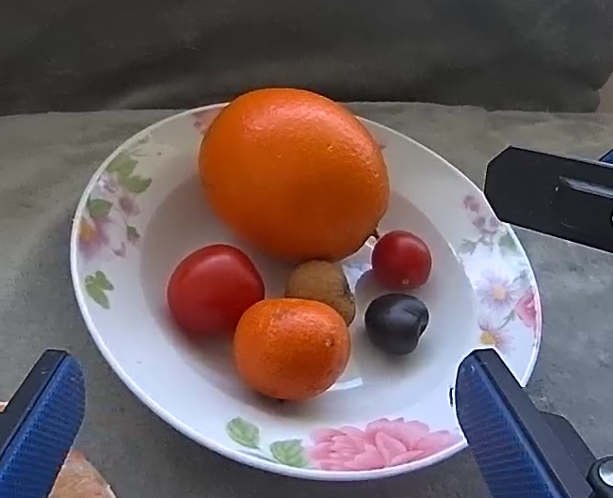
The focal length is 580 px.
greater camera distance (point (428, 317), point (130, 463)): point (428, 317)
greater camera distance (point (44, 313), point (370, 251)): point (370, 251)
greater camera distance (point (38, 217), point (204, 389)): point (38, 217)
